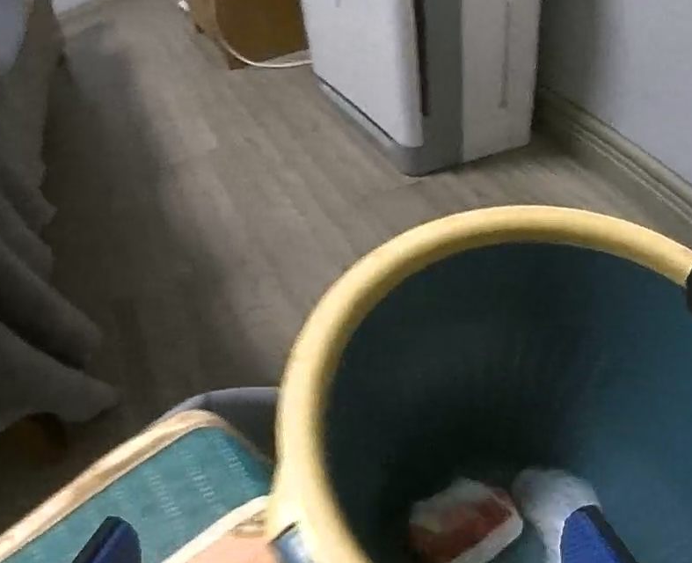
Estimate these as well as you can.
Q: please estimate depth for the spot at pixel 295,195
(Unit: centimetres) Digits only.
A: 79.6
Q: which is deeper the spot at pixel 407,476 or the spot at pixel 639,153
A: spot at pixel 639,153
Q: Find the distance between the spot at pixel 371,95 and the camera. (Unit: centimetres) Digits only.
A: 80.3
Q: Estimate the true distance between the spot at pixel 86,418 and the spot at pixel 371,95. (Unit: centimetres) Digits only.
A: 60.3
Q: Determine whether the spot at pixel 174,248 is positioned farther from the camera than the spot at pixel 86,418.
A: yes
